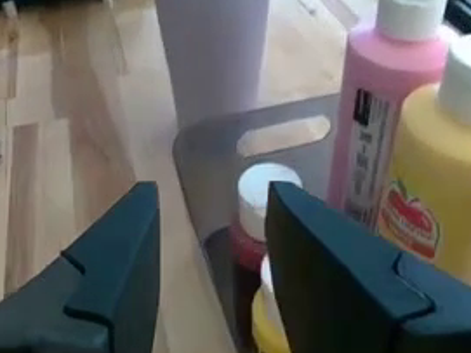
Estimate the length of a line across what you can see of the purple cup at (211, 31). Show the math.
True size ≈ 6.9 cm
Edges: (161, 41), (266, 22)
Apparent size = √((266 − 161)² + (41 − 22)²) = 107 px
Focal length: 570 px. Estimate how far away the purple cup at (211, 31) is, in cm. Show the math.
Distance from the camera = focal length × true size / apparent size = 570 × 6.9 / 107 = 36.8 cm
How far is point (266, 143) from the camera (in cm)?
32.9
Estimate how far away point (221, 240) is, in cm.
34.0
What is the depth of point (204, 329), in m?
0.297
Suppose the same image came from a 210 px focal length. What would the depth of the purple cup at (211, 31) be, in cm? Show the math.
Distance from the camera = focal length × true size / apparent size = 210 × 6.9 / 107 = 13.5 cm
